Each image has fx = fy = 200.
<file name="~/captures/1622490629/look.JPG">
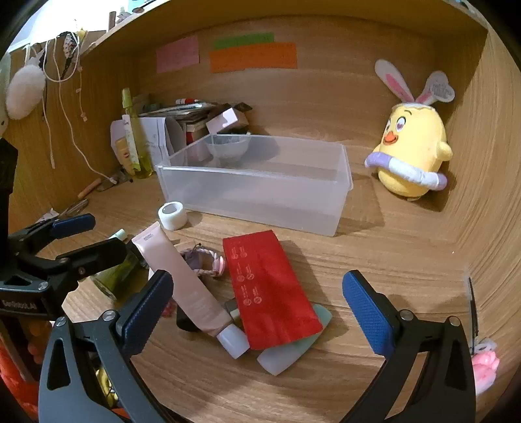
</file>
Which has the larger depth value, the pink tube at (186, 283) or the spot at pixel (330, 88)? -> The farther one is the spot at pixel (330, 88).
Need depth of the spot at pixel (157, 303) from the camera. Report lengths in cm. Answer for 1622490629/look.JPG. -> Its depth is about 8.0 centimeters.
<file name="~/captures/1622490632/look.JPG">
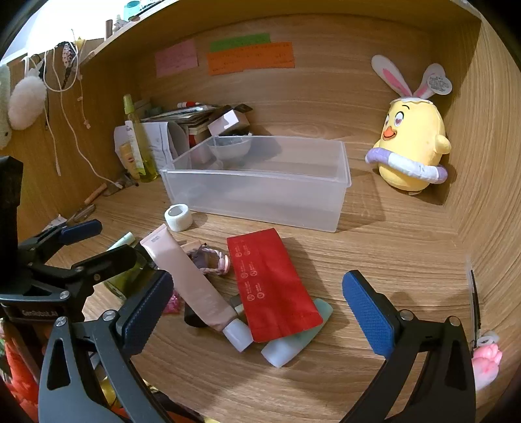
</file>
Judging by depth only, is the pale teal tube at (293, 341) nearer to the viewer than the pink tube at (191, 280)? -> Yes.
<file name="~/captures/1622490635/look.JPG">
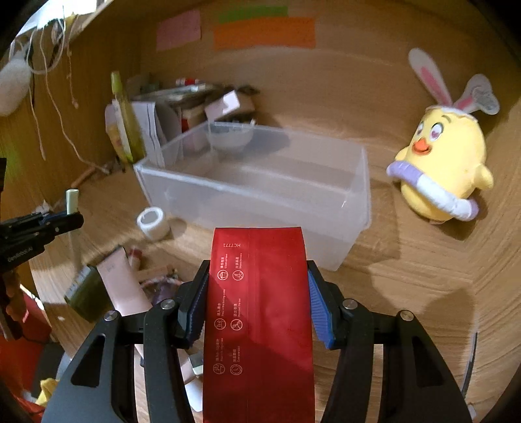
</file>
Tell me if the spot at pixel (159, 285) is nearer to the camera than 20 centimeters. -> Yes.
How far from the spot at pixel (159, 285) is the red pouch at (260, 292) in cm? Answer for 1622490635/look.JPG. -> Somewhere around 11.1 centimeters.
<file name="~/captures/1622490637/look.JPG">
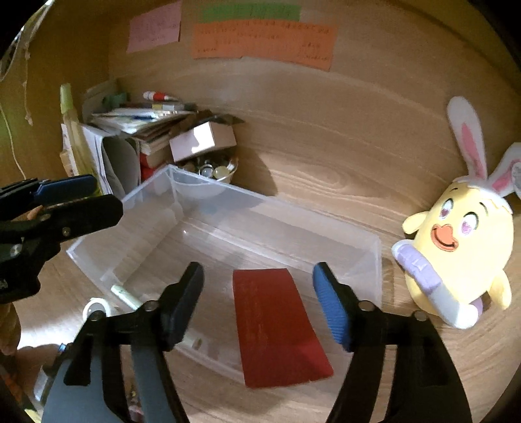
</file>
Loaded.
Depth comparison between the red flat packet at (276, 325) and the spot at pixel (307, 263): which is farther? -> The spot at pixel (307, 263) is deeper.
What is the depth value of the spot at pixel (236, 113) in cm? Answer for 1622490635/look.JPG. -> About 34.3 centimeters from the camera.
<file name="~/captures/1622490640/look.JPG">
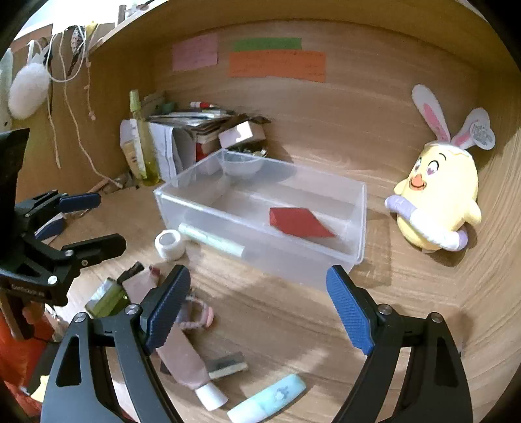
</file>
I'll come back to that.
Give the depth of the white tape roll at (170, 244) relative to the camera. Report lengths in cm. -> Around 24.1 centimeters.
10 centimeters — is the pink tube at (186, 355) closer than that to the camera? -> No.
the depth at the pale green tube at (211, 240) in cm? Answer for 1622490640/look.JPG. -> That's 25.5 centimeters.
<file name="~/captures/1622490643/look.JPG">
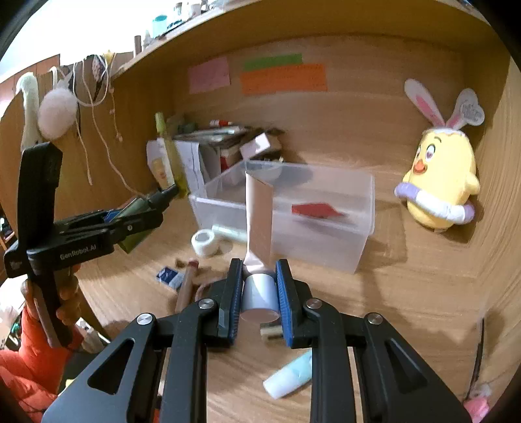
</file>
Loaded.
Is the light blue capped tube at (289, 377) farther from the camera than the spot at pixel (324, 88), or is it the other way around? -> The spot at pixel (324, 88) is the farther one.
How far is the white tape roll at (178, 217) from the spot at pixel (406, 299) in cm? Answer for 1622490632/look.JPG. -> Straight line: 29.9 centimeters.
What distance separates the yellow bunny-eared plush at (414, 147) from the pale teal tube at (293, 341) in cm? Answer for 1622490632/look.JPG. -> Just about 31.4 centimeters.
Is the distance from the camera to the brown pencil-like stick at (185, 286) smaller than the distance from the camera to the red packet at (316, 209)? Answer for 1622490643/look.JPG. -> Yes.
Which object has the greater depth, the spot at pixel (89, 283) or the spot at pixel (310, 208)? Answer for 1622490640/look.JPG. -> My answer is the spot at pixel (310, 208).
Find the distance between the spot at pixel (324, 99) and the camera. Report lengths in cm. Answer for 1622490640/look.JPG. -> Roughly 32.0 centimeters from the viewpoint.
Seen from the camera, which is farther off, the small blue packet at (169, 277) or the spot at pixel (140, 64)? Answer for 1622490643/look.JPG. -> I'd go with the spot at pixel (140, 64).
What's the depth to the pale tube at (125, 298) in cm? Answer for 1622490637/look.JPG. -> Around 15.8 centimeters.
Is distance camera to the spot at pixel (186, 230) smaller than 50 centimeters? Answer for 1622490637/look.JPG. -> Yes.
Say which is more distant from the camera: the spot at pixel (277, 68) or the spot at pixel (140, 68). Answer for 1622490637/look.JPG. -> I think the spot at pixel (140, 68).
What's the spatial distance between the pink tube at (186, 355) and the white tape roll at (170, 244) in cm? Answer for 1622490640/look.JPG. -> Best guess: 14.5 centimeters.
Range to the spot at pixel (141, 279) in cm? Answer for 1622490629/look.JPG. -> It's about 19.4 centimeters away.
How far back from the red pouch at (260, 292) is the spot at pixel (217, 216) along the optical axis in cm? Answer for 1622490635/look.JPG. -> The spot at pixel (217, 216) sits 11.2 centimeters further back.
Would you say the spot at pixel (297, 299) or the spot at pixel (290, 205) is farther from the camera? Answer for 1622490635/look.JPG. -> The spot at pixel (290, 205) lies farther out.
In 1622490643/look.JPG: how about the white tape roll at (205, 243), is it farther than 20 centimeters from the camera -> Yes.
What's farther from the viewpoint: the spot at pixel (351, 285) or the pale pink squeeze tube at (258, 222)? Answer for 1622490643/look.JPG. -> The spot at pixel (351, 285) sits farther back.
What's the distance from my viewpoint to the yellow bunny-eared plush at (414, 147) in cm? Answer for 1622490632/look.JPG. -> It's roughly 22.8 centimeters from the lens.
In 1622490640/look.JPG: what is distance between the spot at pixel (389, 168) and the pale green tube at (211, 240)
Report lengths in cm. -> roughly 35.7 centimeters
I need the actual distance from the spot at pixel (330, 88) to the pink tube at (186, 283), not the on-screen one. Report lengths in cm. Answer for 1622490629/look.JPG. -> Estimated: 43.5 centimeters.
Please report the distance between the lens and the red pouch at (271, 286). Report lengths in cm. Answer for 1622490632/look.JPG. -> Roughly 16.2 centimeters from the viewpoint.
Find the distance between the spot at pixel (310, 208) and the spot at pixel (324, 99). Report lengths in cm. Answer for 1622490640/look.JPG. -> roughly 21.3 centimeters
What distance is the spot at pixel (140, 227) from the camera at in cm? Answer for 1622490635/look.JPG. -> The spot at pixel (140, 227) sits about 21.0 centimeters away.
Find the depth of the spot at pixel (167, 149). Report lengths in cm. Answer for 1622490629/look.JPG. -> The camera is 36.4 centimeters from the spot at pixel (167, 149).
